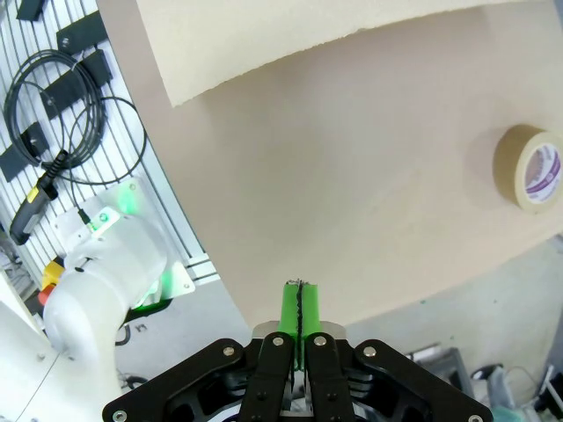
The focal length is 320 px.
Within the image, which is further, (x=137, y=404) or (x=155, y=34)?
(x=155, y=34)

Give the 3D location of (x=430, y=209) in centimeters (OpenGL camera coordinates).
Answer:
(18.9, 1.1, -37.5)

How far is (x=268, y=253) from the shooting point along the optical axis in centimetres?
39.6

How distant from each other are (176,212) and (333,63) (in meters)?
0.36

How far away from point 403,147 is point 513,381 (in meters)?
2.85

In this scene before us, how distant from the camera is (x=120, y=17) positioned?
28.0cm

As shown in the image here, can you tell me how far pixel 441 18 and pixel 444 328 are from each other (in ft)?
5.69

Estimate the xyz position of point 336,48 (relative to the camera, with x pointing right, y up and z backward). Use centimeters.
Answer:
(5.8, 18.1, -30.3)

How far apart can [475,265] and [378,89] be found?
0.29 m

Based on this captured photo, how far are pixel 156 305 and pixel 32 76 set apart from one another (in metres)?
0.52

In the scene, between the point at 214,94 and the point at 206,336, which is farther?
the point at 206,336

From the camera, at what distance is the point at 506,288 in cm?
150.6

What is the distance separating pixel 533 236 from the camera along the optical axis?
39.3cm

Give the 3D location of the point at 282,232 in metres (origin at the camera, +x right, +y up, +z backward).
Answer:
(0.001, -0.017, -0.385)

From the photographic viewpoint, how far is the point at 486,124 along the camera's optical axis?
1.086ft

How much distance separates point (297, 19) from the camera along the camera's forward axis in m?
0.17

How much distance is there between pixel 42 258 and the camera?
1.848 feet

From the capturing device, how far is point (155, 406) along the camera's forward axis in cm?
7.2

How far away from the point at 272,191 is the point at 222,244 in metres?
0.09

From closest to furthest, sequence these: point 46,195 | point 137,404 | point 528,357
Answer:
point 137,404 < point 46,195 < point 528,357

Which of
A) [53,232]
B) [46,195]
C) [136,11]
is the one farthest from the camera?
[53,232]

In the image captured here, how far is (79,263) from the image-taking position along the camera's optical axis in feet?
1.25

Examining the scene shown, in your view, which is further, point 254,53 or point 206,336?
point 206,336
